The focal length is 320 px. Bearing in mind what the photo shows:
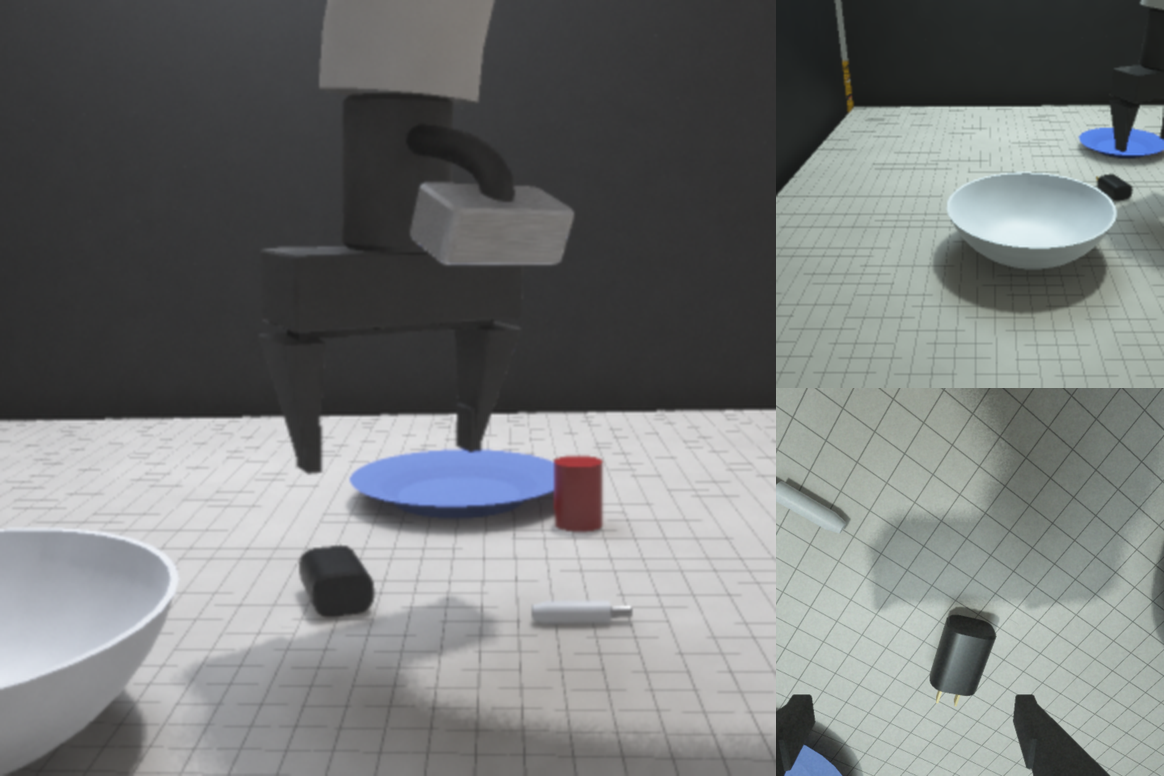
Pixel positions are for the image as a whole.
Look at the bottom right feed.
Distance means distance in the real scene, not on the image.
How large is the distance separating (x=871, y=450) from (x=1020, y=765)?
257 millimetres

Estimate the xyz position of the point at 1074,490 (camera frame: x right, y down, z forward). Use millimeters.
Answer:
(59, -52, 184)

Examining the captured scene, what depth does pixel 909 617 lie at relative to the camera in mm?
202

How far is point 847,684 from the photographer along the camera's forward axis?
21.6 centimetres

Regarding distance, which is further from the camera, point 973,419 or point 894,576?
point 894,576

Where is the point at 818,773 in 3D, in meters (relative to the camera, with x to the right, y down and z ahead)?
(-0.113, 0.142, 0.229)

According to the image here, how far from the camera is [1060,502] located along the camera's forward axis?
0.608ft

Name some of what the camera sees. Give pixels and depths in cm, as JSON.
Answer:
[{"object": "plug", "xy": [961, 655], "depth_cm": 18.9}]

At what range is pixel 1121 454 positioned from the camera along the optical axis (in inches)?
7.05

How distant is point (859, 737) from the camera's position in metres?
0.234

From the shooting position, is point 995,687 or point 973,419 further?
point 995,687

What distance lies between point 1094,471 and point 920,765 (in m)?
0.246

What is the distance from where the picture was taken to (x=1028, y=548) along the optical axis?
0.635ft

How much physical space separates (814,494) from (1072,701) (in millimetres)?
224

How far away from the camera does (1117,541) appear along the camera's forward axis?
198mm

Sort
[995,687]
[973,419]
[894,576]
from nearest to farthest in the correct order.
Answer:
[973,419]
[894,576]
[995,687]

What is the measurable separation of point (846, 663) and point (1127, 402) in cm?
22.5

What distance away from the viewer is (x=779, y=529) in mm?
173
